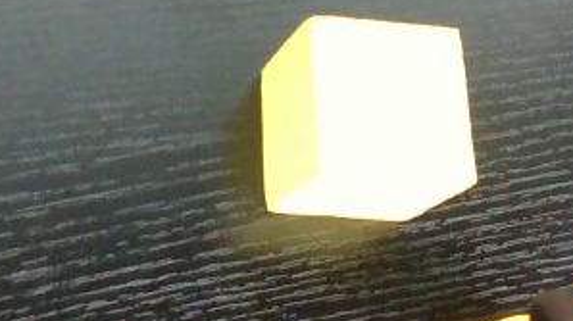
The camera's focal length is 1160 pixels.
Prompt: Quick one: is the yellow cube @ x=366, y=104 under 3 inches wide? (yes/no)
Response: yes

Prompt: From where this photo was taken, how far away is the yellow cube @ x=366, y=104 (inches)?
Response: 10.0 inches

